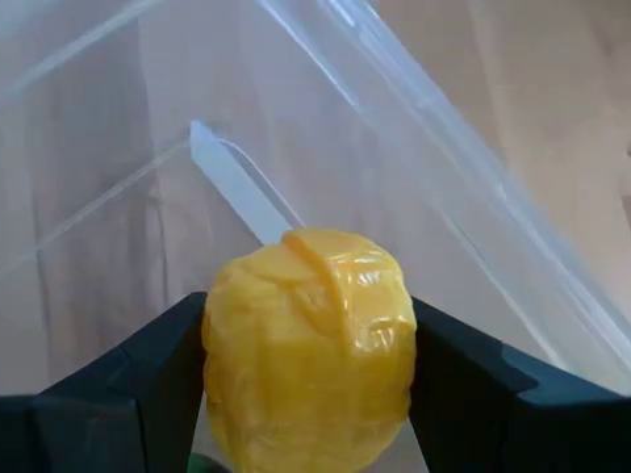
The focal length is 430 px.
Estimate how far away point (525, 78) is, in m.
0.172
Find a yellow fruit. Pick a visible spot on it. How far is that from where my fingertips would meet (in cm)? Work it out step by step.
Where the fingertips would meet: pixel (302, 311), depth ≈ 10.9 cm
Yellow fruit: pixel (310, 326), depth ≈ 7.9 cm
Forward = object depth - fingertip depth = 7.9 - 10.9 = -3.0 cm
Right of the fingertips ≈ -0.1 cm
Down from the fingertips ≈ -0.2 cm
Distance = sqrt(forward^2 + right^2 + down^2) = sqrt((-3.0)^2 + (-0.1)^2 + (-0.2)^2) = 3.0 cm
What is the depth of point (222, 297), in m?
0.087
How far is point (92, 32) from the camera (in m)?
0.159
